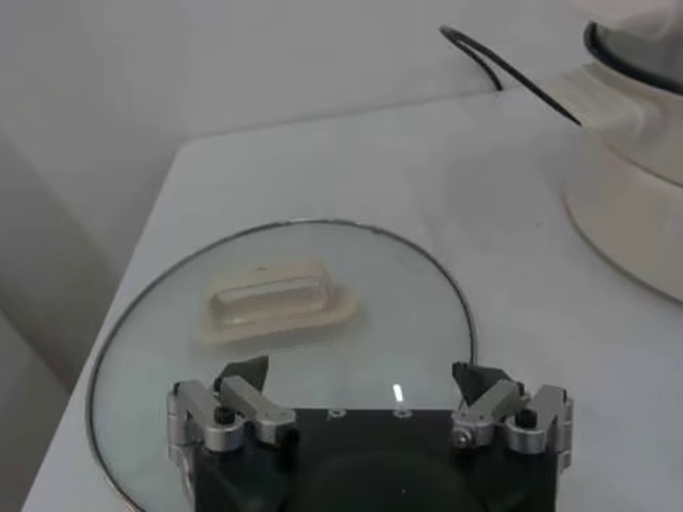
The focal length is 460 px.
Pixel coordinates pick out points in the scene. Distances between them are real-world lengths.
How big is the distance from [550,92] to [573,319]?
0.154 m

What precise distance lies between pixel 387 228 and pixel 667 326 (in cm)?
22.0

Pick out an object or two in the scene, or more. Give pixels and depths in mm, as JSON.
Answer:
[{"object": "lid", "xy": [281, 301], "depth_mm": 307}]

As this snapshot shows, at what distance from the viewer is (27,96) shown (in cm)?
54.9

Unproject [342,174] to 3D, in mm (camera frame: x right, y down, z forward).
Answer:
(1, -88, 498)

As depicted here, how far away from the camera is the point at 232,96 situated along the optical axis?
585mm

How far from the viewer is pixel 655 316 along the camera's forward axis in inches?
12.07

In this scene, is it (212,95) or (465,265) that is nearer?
(465,265)

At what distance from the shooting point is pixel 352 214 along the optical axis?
0.439 metres

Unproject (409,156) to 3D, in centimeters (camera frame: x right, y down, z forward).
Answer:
(7.5, -11.0, 50.9)

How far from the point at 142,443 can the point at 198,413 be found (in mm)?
148

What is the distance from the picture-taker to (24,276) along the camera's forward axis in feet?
2.323

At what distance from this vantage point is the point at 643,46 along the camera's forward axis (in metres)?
0.261

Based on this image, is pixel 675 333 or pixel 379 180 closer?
pixel 675 333

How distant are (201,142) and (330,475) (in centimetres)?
55.0

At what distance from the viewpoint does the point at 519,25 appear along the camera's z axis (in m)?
0.575

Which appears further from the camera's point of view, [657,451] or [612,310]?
[612,310]

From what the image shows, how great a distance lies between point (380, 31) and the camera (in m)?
0.558
